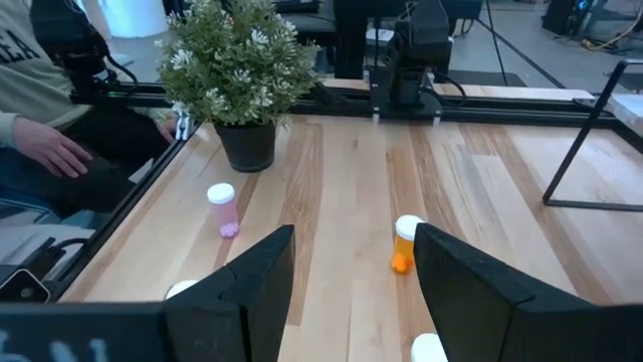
[INFO] TCP aim correction toward the orange bottle located at column 403, row 260: 0.065m to the right, 0.130m down
[INFO] sideways move to the white cap located at column 222, row 191: 0.119m to the left
